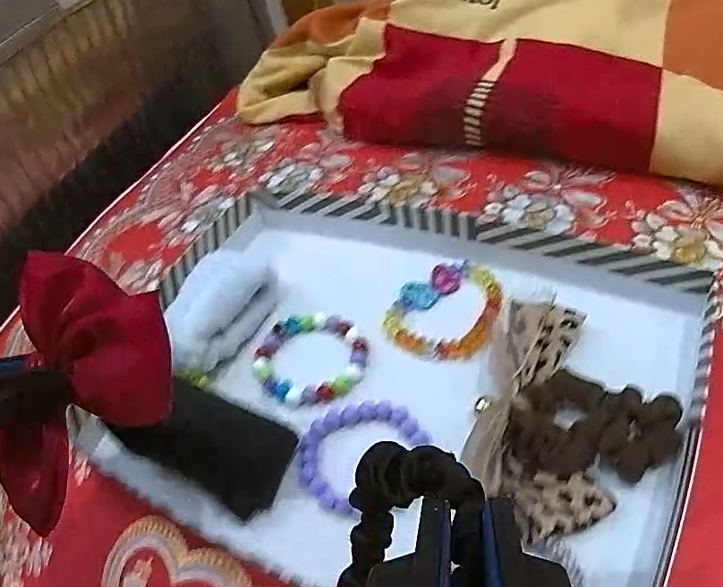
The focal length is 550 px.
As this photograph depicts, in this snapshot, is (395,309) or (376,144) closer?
(395,309)

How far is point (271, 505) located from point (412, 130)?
322 mm

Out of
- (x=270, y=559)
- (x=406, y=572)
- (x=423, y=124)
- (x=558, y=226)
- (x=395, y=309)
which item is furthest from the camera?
(x=423, y=124)

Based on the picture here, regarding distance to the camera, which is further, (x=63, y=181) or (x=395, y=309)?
(x=63, y=181)

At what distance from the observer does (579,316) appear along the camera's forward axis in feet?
0.942

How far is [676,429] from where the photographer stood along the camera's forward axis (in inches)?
8.62

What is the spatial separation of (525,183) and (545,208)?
0.033 m

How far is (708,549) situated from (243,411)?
9.37 inches

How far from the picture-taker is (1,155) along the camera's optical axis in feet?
1.734

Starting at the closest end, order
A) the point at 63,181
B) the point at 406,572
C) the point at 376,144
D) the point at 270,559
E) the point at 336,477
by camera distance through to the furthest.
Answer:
the point at 406,572, the point at 270,559, the point at 336,477, the point at 376,144, the point at 63,181

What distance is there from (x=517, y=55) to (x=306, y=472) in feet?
1.227

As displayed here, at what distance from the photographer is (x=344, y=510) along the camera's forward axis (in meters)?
0.249

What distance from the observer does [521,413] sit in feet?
0.794

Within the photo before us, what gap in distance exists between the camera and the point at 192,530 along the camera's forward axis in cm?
26.7

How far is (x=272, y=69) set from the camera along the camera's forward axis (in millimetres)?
575

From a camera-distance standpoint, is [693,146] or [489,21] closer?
[693,146]

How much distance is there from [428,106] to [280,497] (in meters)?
0.324

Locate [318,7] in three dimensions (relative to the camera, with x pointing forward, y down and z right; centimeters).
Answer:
(83.7, -47.9, -8.8)

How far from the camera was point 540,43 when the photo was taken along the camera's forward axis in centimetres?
42.6

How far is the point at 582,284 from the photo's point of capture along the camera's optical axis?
31.2 cm

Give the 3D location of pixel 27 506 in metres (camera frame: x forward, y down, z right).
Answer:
(0.175, 0.074, -0.134)

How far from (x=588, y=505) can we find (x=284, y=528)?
148 mm

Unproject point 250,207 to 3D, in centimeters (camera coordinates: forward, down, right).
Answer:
(41.7, -6.7, -8.6)
